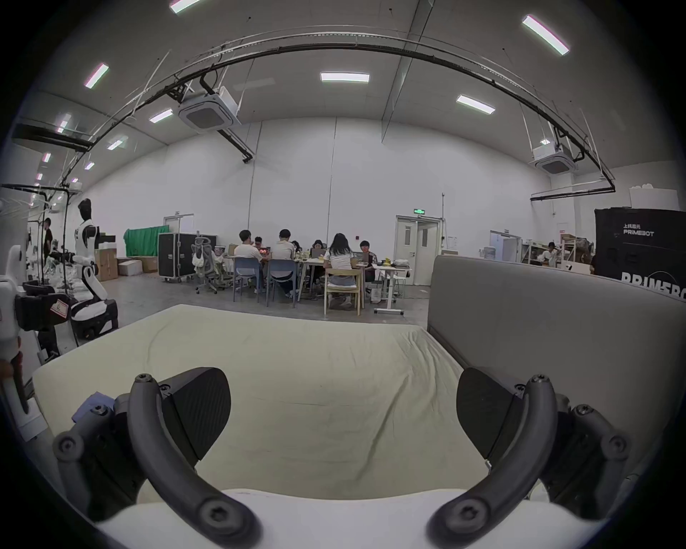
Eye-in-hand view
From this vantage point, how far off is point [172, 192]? ~224.7 inches
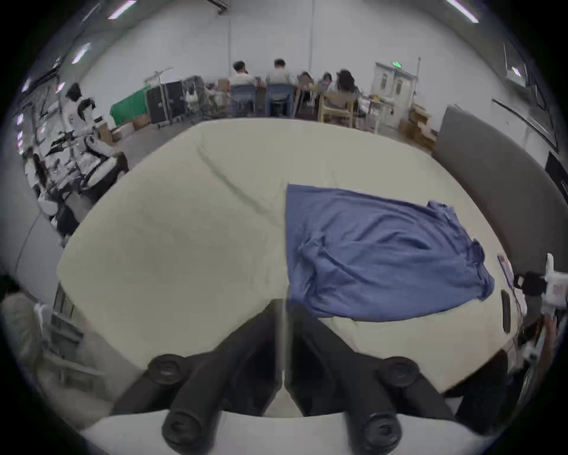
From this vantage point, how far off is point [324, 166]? ~23.9 inches
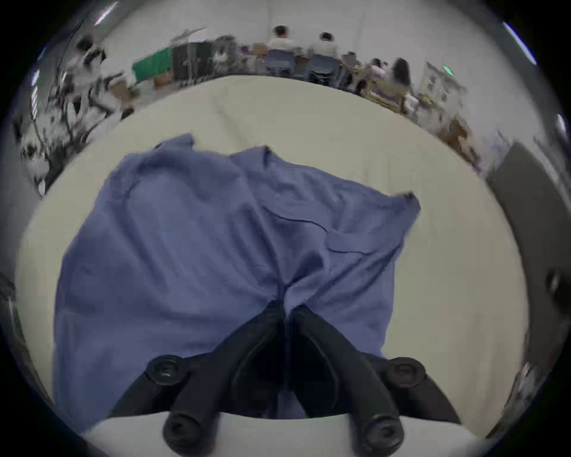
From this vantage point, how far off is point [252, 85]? ~19.3 inches
